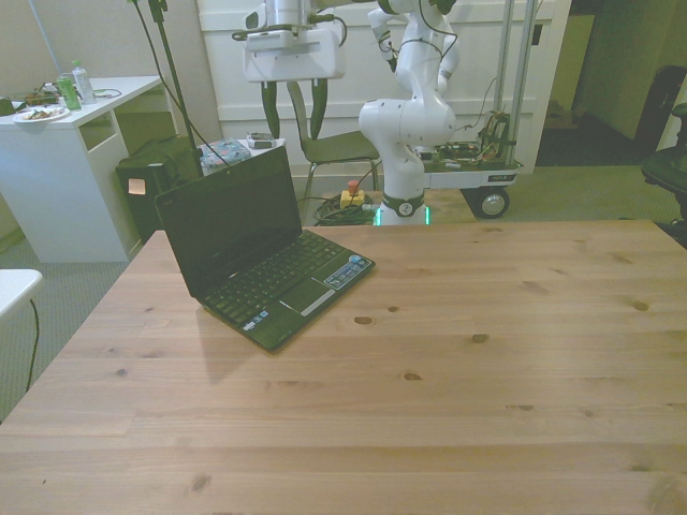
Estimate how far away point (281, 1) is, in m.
0.658
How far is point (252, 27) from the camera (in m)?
0.710
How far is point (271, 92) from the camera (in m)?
0.753
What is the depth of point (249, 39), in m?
0.728
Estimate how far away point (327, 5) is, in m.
0.750
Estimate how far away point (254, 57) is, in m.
0.741
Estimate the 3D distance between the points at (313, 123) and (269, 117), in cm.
9.8
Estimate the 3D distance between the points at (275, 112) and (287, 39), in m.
0.124
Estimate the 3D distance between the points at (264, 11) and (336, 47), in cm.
13.8
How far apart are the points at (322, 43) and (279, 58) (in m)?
0.089
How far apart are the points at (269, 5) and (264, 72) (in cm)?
10.5
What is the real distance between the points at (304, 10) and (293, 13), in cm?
1.9
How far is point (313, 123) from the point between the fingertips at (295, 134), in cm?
5.3
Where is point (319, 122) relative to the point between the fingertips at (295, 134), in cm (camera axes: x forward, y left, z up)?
-2.9, -4.5, 1.2
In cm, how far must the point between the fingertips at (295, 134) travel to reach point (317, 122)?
5.5
